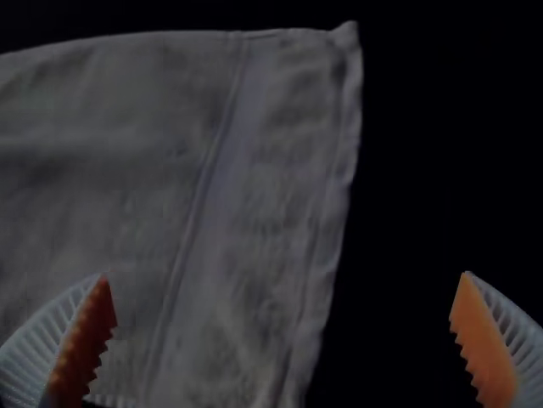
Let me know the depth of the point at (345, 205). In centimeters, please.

Around 25.4 centimeters.

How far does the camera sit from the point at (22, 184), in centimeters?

Looks like 29.6 centimeters.

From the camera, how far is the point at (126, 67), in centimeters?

About 32.9 centimeters.

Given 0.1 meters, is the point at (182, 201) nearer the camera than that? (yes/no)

no

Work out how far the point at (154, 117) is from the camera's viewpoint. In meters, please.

0.300 meters, roughly.

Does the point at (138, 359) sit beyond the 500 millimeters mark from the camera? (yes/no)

no

